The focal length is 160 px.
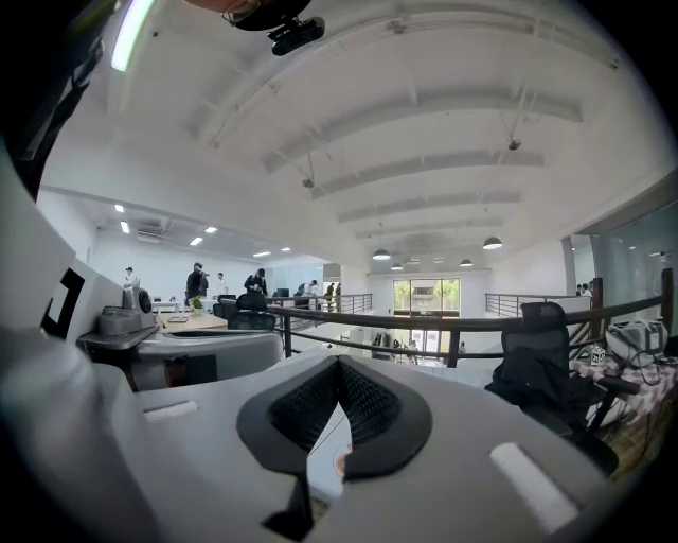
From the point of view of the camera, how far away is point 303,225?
13.167ft

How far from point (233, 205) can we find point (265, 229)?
790 millimetres

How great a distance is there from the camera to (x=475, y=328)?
748mm

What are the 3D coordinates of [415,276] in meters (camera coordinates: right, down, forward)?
(3.069, 0.057, 6.099)

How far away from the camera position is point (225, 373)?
0.261 feet

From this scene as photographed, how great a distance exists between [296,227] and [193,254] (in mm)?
4672

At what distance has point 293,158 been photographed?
2.48m

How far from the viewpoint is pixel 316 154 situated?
2651 millimetres

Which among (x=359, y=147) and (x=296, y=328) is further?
(x=296, y=328)

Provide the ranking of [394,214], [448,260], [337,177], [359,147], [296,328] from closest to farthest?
[359,147] → [337,177] → [296,328] → [394,214] → [448,260]

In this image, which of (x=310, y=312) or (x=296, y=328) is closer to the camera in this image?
(x=310, y=312)

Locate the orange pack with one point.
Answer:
(342, 462)

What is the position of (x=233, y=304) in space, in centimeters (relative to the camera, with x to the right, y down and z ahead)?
(-147.6, 41.7, 196.2)

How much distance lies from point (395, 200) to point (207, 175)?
4.54 m

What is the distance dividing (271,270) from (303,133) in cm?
541.6

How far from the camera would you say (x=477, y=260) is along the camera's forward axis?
494.7 centimetres

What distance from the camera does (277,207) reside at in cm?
327.6

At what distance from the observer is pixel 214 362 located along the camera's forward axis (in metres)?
0.08
